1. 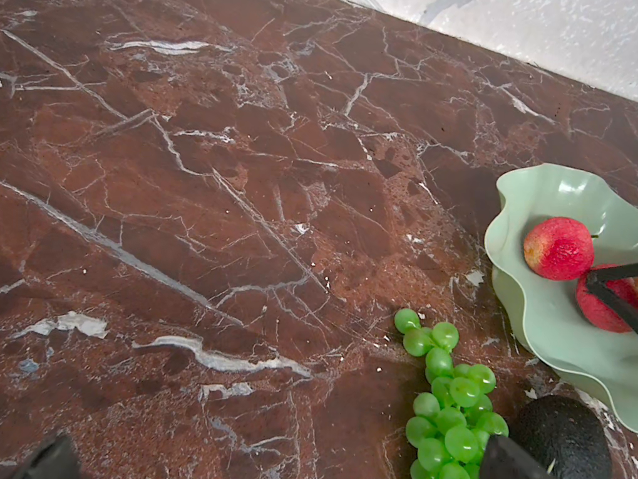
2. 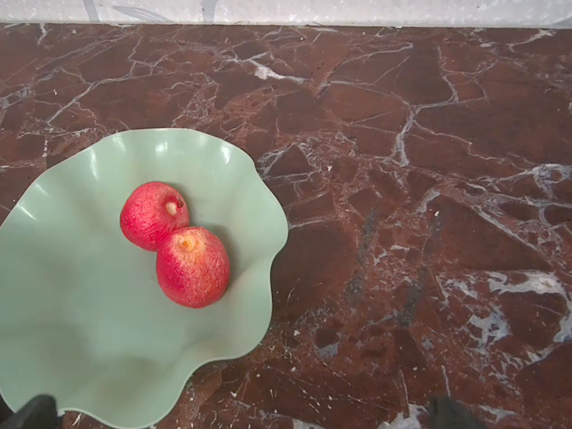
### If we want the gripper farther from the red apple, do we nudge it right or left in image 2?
right

